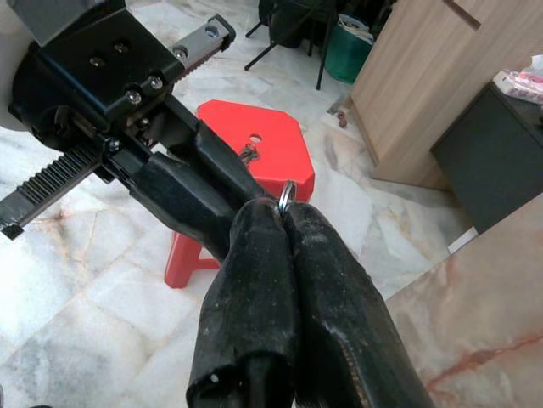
Prompt: I'm trying to figure out how much farther back the spot at <289, 161> is than the spot at <65, 117>. Any idea? No need to be exact.
Response: 66 centimeters

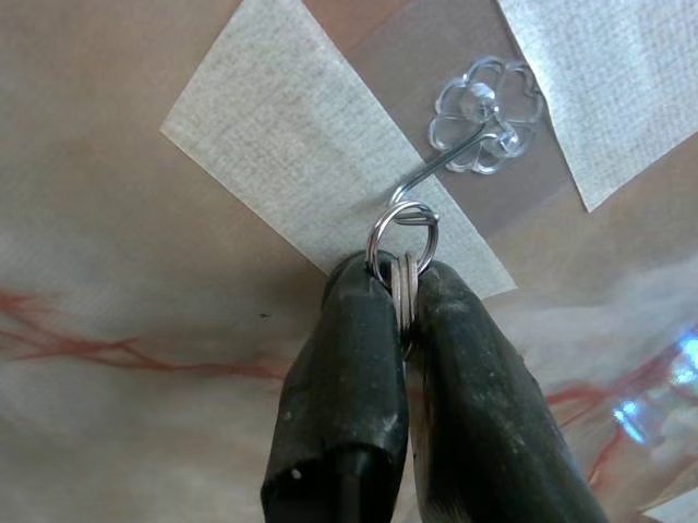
Prompt: I'm trying to figure out how much farther back the spot at <38, 355> is than the spot at <254, 62>. Any idea? No need to be exact.
Response: 3 centimeters

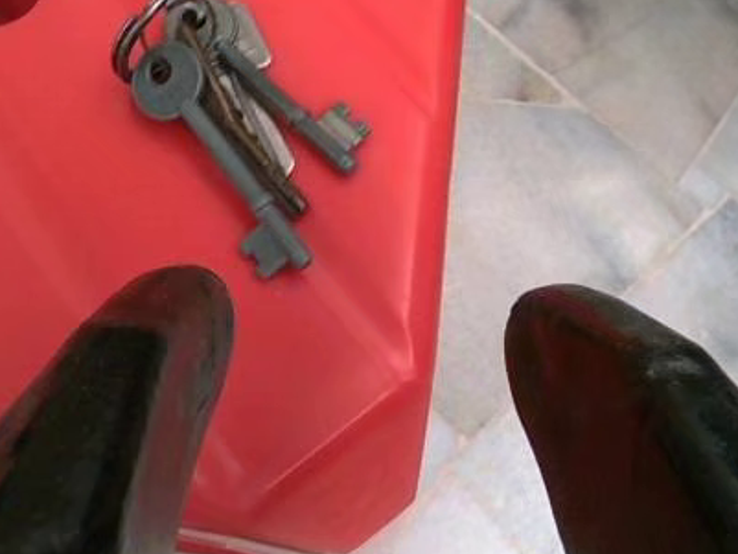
Prompt: I'm trying to figure out how much farther back the spot at <505, 124> is than the spot at <0, 323>. Any idea? No need to be exact.
Response: 53 centimeters

